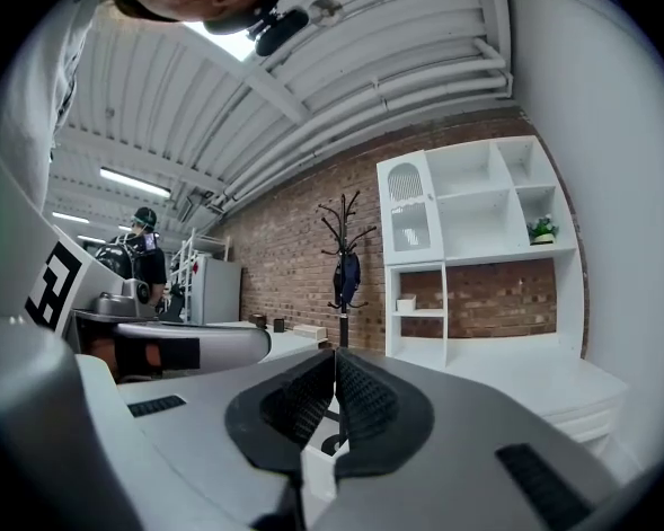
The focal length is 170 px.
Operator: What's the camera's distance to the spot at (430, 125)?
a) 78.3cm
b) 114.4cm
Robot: b
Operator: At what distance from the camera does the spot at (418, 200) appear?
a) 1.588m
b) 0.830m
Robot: b
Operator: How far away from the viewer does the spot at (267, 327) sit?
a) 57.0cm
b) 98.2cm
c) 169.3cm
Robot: c
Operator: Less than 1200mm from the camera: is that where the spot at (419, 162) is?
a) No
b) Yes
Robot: b
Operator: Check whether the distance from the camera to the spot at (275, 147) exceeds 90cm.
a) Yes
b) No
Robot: a
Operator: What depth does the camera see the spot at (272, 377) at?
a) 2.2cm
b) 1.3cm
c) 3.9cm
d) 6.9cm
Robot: d
